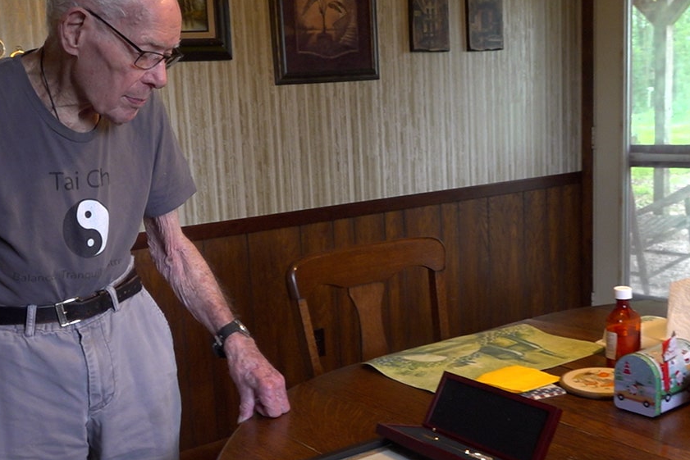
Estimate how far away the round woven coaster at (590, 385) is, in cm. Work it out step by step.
Opposite edges: (560, 384), (614, 383)
Actual size ≈ 9.3 cm
Apparent size = √((614 − 560)² + (384 − 383)²) = 54 px
Focal length ≈ 830 px
Depth = focal length × actual size ÷ apparent size = 830 × 9.3 ÷ 54 = 142.9 cm
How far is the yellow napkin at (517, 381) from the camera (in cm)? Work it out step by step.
Opposite edges: (476, 379), (559, 378)
Actual size ≈ 14.8 cm
Apparent size = √((559 − 476)² + (379 − 378)²) = 83 px
Depth = focal length × actual size ÷ apparent size = 830 × 14.8 ÷ 83 = 148.0 cm
